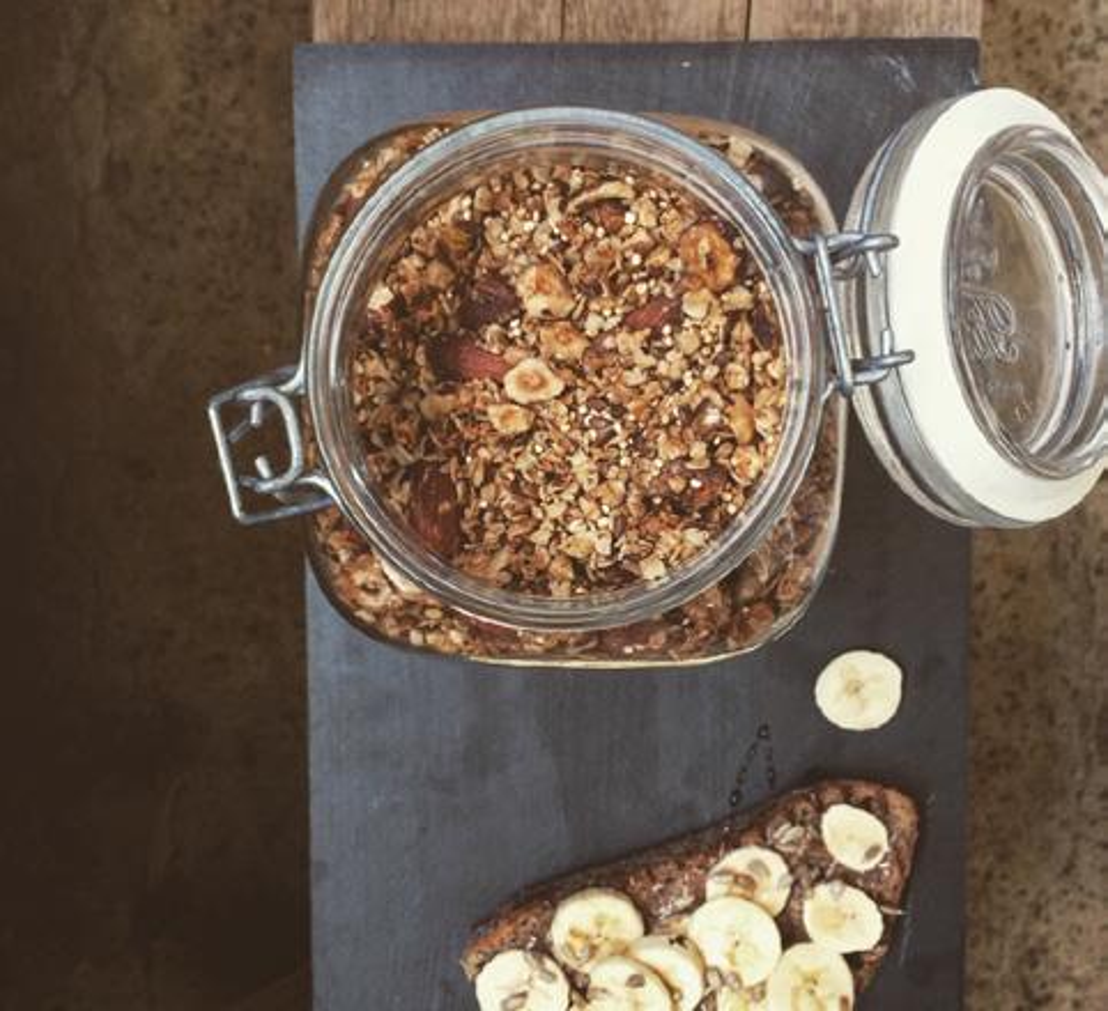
1. Depth to the metal clasp @ (847, 267), please. Reply in plain English.
The metal clasp @ (847, 267) sits 0.556 metres from the camera.
2. distance from camera to the dark rye bread @ (697, 853)? Reply in plain English.
The camera is separated from the dark rye bread @ (697, 853) by 0.653 metres.
3. What distance separates the banana slice @ (594, 927) from the dark rye bread @ (697, 853)? Reply in plain English.
The actual distance between the banana slice @ (594, 927) and the dark rye bread @ (697, 853) is close to 0.035 metres.
4. What depth does the camera see the banana slice @ (594, 927) at? Reply in plain English.
The z-distance from the camera to the banana slice @ (594, 927) is 0.646 metres.
5. Camera distance of the glass jar @ (810, 341)? Reply in plain English.
The depth at the glass jar @ (810, 341) is 0.534 metres.
